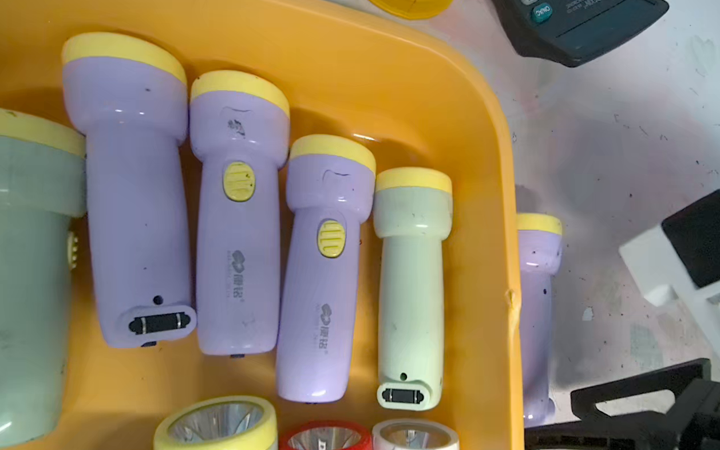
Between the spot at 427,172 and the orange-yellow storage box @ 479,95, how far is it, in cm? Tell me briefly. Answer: It comes to 4.4cm.
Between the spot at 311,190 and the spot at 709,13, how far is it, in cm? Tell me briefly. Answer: It comes to 44.6cm.
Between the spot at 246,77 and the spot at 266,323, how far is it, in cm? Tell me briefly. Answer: It comes to 10.6cm.
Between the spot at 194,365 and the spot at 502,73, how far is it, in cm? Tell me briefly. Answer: It comes to 26.6cm.
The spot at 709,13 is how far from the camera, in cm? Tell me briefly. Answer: I'd estimate 35.8cm.
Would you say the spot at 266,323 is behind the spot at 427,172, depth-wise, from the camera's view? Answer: No
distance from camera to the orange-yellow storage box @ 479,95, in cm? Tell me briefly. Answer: The orange-yellow storage box @ 479,95 sits about 19.1cm away.
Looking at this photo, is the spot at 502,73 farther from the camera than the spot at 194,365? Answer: Yes
